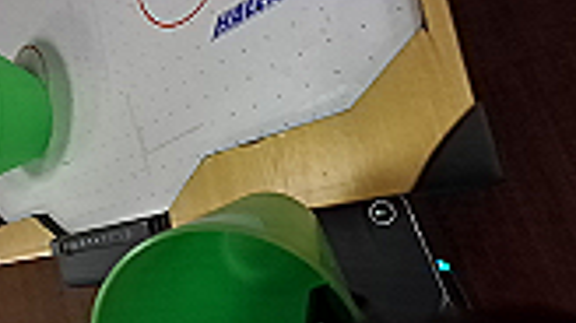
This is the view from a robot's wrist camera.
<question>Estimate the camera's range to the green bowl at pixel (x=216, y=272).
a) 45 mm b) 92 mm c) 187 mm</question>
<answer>c) 187 mm</answer>
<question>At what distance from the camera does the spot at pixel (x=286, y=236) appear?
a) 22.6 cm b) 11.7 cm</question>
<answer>b) 11.7 cm</answer>
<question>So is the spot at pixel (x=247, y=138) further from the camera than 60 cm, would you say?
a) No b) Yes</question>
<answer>a) No</answer>
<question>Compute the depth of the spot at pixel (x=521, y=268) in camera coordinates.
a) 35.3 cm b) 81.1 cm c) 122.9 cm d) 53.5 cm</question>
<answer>b) 81.1 cm</answer>
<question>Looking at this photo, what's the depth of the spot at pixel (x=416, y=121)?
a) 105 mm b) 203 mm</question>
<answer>b) 203 mm</answer>
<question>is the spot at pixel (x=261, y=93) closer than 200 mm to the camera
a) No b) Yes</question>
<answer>a) No</answer>
